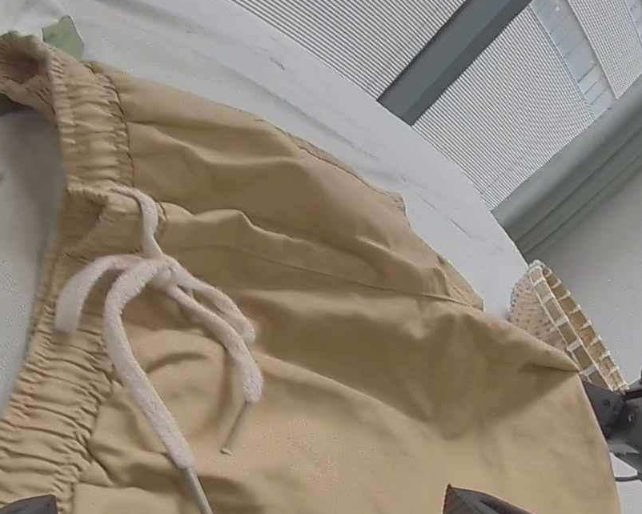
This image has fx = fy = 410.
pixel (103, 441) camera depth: 10.9 cm
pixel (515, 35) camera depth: 128.8 cm
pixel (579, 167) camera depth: 161.7 cm
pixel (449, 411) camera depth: 26.8 cm
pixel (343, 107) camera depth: 78.3 cm
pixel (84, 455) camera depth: 10.3 cm
